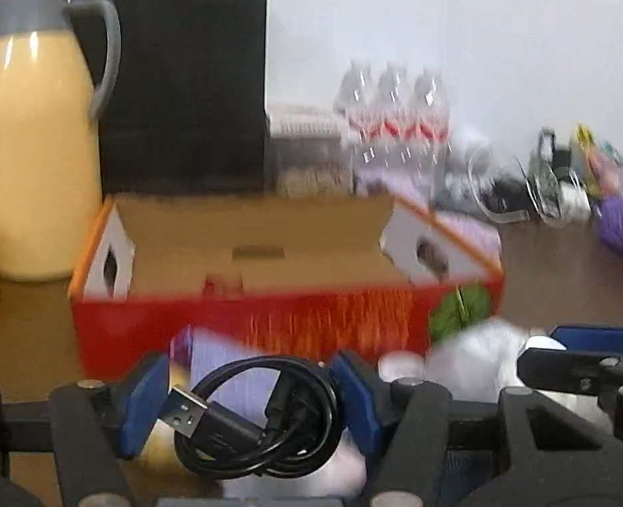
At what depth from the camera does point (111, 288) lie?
0.40 metres

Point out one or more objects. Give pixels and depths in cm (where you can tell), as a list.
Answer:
- black paper bag [189,86]: 58.8 cm
- yellow jug [39,160]: 42.4 cm
- open red cardboard box [289,320]: 34.1 cm
- coiled black USB cable [256,421]

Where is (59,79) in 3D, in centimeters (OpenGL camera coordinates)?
(-24.1, 16.9, -41.7)

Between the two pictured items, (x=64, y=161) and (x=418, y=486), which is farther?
(x=64, y=161)

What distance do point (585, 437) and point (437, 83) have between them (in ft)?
2.50

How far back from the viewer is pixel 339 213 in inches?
22.37

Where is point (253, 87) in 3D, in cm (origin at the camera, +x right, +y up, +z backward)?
(-7.1, 20.8, -60.1)

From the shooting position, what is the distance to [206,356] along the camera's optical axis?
261 millimetres

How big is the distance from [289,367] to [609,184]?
0.93 m

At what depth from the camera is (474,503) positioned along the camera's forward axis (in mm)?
61

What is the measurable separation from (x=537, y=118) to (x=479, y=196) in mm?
220

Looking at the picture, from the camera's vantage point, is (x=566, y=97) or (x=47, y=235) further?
(x=566, y=97)

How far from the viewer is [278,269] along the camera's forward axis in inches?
20.97

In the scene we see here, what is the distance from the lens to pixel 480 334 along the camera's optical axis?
1.145 feet

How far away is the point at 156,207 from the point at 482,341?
35.4 centimetres

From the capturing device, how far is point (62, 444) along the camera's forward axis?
7.3 cm

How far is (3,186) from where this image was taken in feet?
1.38
